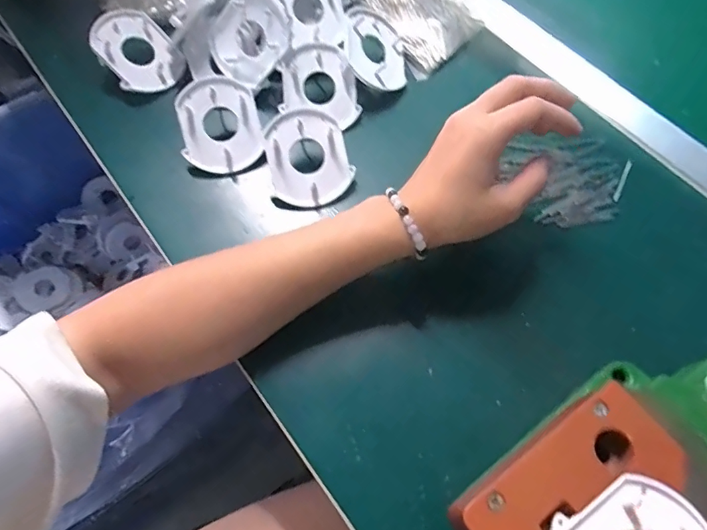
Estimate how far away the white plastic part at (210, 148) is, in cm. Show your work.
Edge pixels: (218, 75), (218, 174)
Actual size ≈ 7.6 cm
Apparent size = 174 - 75 = 99 px
Focal length ≈ 490 px
Distance from the camera = focal length · actual size / apparent size = 490 · 7.6 / 99 = 37.6 cm
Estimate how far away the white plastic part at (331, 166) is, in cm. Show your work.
Edge pixels: (308, 107), (308, 208)
Actual size ≈ 7.5 cm
Apparent size = 208 - 107 = 101 px
Distance from the camera = focal length · actual size / apparent size = 490 · 7.5 / 101 = 36.4 cm
